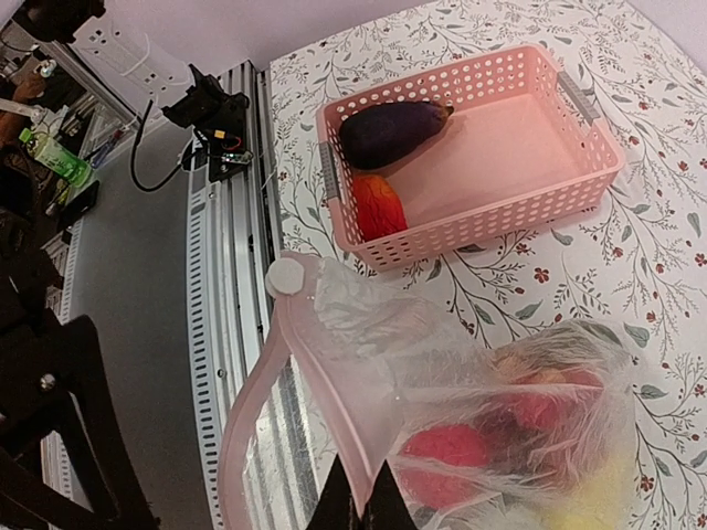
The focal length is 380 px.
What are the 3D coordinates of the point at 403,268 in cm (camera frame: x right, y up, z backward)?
(5.3, -0.7, -40.5)

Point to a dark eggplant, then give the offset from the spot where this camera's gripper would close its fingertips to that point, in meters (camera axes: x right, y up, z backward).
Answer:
(393, 129), offset (0.043, 0.204, -0.316)

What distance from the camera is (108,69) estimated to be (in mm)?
600

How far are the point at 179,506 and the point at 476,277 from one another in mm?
456

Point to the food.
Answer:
[447, 447]

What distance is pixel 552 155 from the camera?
39.6 centimetres

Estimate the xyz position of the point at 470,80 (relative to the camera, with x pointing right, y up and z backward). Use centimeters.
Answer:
(14.3, 22.8, -41.8)

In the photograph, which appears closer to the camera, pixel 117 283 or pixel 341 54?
pixel 117 283

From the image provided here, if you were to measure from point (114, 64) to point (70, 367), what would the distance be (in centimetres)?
42.4

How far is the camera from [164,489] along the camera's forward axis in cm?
38.8

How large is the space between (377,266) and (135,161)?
610mm

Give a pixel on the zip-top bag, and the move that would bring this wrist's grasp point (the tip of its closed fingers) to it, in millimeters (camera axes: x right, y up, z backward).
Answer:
(486, 353), offset (120, -32, -234)

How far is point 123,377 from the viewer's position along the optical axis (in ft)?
1.564

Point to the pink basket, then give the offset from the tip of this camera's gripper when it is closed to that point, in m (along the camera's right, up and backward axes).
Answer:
(497, 221), offset (0.136, 0.092, -0.251)

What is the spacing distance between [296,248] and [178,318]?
198mm

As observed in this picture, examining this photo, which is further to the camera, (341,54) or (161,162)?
(161,162)

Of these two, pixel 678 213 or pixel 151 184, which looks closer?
pixel 678 213

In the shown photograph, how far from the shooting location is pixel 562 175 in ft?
1.258

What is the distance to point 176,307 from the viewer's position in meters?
0.489

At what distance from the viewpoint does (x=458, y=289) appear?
37.8 cm

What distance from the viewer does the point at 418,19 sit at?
1.900 feet
